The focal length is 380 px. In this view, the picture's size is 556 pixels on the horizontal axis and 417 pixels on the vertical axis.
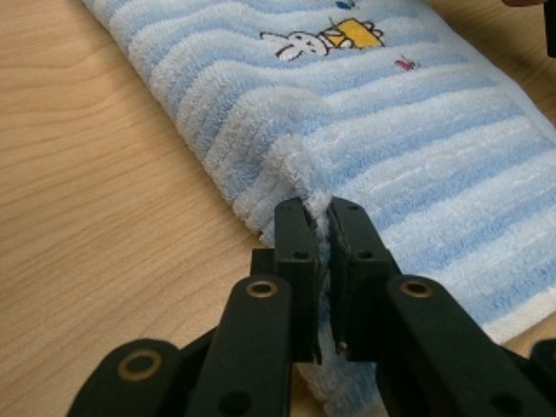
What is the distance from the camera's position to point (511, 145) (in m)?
0.150

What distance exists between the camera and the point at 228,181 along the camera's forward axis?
0.357 feet

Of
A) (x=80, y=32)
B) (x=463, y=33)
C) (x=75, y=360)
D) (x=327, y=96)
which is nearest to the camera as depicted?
(x=75, y=360)

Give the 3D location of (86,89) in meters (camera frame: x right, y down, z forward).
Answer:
(-0.074, -0.046, 0.144)

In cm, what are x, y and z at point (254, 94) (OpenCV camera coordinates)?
(-0.7, -3.3, 10.8)

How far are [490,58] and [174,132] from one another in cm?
17.8

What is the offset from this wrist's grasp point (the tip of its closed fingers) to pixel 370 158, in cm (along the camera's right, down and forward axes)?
(2.1, -2.4, 0.8)

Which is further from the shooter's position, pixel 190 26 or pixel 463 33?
pixel 463 33

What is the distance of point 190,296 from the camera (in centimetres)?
10.7

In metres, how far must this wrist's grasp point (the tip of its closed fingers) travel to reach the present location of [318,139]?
0.029

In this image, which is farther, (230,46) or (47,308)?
(230,46)

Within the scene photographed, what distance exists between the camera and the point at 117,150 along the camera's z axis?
0.131m

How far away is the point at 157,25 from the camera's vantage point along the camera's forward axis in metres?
0.132

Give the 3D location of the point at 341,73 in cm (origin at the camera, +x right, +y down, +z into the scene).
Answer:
(2.6, -5.4, 15.2)

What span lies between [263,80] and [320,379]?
0.288ft

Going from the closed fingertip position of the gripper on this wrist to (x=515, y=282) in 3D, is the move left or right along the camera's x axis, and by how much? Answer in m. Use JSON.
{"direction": "right", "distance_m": 0.059}

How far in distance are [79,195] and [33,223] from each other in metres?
0.015

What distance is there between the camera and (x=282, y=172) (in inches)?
3.91

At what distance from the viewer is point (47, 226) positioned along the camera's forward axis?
0.112 metres

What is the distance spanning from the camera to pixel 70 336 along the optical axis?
96mm

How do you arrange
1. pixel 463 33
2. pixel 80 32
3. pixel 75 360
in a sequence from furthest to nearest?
pixel 463 33
pixel 80 32
pixel 75 360

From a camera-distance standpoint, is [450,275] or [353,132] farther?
[353,132]

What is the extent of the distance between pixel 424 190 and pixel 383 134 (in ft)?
0.081

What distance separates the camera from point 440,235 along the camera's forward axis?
111 mm

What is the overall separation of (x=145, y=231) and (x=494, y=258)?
10.5 cm

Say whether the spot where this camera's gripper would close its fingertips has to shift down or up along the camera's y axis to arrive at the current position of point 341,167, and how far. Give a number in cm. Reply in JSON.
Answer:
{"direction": "up", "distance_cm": 2.0}

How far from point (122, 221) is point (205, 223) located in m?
0.026
